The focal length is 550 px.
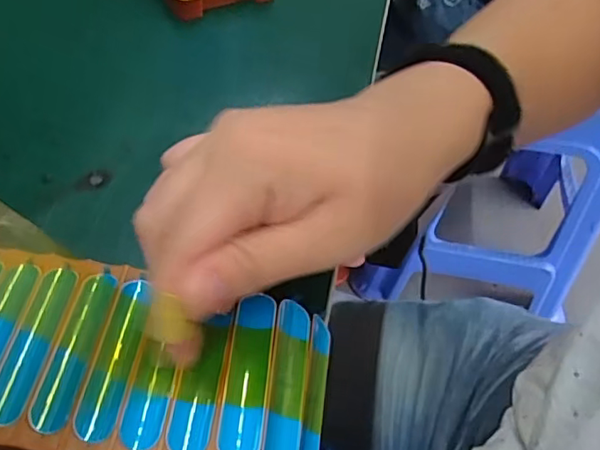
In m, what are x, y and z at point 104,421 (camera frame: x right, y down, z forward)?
(-0.065, 0.065, 0.178)

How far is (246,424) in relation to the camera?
0.18m

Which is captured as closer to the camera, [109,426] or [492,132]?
[109,426]

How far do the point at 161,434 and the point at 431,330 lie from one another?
0.35 meters

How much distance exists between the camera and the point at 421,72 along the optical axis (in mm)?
235

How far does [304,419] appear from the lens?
197mm

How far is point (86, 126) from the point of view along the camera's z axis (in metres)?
0.71

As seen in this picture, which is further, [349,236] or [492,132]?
[492,132]

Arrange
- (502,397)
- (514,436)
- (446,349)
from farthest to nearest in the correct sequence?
(446,349) → (502,397) → (514,436)

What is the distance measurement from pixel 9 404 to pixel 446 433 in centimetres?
32.2

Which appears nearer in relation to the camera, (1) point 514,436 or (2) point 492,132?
(2) point 492,132

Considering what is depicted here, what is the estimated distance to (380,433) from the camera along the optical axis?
490 mm

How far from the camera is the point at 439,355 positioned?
46.5 centimetres

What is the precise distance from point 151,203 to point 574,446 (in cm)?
17.9

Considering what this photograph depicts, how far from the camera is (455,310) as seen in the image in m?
0.50

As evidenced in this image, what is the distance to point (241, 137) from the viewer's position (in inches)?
6.90

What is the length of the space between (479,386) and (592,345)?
0.652 feet

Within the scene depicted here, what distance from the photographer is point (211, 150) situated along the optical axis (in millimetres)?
182

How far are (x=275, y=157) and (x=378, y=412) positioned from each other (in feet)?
1.26

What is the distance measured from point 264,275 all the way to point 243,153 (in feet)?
0.13

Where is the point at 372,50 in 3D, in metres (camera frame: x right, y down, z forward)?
(0.098, -0.242, 0.773)

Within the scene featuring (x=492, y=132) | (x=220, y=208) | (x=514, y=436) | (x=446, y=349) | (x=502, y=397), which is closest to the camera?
(x=220, y=208)

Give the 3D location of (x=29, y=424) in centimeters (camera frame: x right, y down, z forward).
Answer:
(-8.9, 6.6, 17.5)
